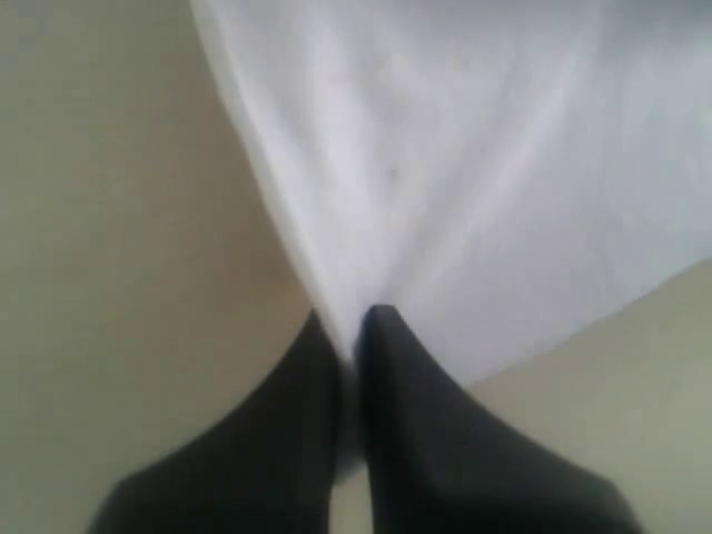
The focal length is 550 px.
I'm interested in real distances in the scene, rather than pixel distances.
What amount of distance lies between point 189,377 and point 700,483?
20.5cm

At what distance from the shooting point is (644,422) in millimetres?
203

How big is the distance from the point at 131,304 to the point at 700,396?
206 mm

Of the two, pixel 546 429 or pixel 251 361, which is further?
pixel 546 429

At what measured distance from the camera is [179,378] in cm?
13.8

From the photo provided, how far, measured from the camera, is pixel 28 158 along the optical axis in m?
0.118

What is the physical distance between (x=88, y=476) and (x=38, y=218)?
64 millimetres

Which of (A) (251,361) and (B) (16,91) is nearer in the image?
(B) (16,91)

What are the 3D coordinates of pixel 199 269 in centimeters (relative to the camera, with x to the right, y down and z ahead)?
(-3.8, 0.7, 13.6)

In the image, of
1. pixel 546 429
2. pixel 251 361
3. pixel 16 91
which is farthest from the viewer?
pixel 546 429

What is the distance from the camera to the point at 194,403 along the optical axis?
140 millimetres

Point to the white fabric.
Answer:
(467,167)

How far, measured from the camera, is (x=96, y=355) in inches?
5.12

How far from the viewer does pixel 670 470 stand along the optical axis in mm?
211

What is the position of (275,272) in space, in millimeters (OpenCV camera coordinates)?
(-21, 8, 144)

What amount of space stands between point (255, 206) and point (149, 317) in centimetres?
3.7

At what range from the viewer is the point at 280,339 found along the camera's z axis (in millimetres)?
147

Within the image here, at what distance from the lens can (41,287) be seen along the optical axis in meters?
0.123
